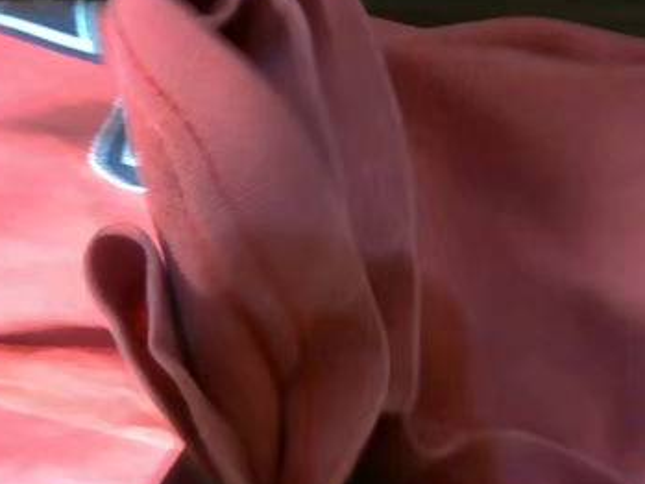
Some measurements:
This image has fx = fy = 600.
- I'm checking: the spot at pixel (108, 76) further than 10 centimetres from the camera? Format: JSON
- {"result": true}
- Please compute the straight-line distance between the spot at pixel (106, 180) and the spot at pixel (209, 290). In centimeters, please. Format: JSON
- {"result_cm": 7.5}
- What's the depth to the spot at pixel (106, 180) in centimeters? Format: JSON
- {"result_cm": 15.1}
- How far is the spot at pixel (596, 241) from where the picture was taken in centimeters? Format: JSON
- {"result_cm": 14.0}
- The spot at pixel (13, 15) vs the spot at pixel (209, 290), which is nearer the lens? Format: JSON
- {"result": "spot at pixel (209, 290)"}
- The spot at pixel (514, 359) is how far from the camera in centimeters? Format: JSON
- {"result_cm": 14.8}
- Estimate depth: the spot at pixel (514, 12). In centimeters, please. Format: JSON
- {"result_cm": 13.8}
